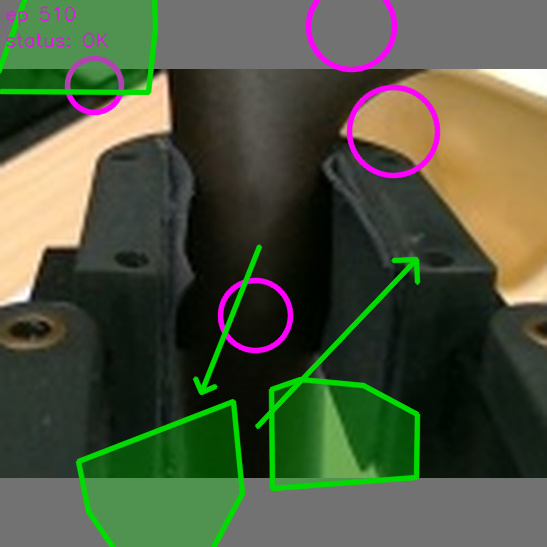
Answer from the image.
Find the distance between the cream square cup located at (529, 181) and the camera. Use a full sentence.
The distance between the camera and the cream square cup located at (529, 181) comes out to 24.3cm.
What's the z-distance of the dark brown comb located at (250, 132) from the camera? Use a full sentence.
Relative to the camera, the dark brown comb located at (250, 132) sits at a depth of 9.3cm.
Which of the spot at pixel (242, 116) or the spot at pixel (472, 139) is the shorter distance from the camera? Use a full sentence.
Depth-wise, of the spot at pixel (242, 116) and the spot at pixel (472, 139), the nearer is the spot at pixel (242, 116).
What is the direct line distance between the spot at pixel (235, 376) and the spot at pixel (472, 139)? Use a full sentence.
From the spot at pixel (235, 376) to the spot at pixel (472, 139) it is 17.2cm.
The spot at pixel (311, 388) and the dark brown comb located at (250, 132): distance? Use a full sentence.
A straight line from the spot at pixel (311, 388) to the dark brown comb located at (250, 132) would be 3.1cm long.
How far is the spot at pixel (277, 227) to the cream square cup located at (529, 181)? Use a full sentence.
The real-world distance between the spot at pixel (277, 227) and the cream square cup located at (529, 181) is approximately 16.5cm.
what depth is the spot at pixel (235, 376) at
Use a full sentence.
Relative to the camera, the spot at pixel (235, 376) sits at a depth of 9.6cm.
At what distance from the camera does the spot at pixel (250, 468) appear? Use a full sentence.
The camera is separated from the spot at pixel (250, 468) by 9.7cm.
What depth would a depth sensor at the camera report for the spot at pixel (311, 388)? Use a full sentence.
The spot at pixel (311, 388) lies at roughly 10.1cm from the camera.
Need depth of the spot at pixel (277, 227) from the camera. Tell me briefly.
The spot at pixel (277, 227) sits 9.5cm from the camera.
